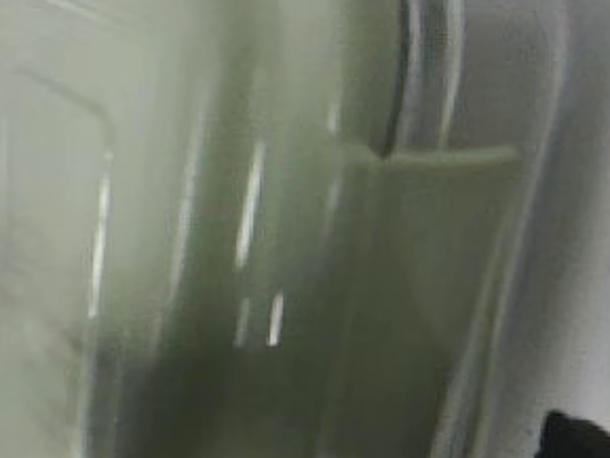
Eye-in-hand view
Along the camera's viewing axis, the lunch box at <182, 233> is 4.6 in out.
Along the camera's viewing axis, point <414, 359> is 4.8 in out.
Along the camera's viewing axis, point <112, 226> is 5.1 in out.
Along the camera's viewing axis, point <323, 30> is 4.2 in out.
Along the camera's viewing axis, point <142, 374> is 4.9 in out.
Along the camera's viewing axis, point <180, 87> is 4.5 in out.
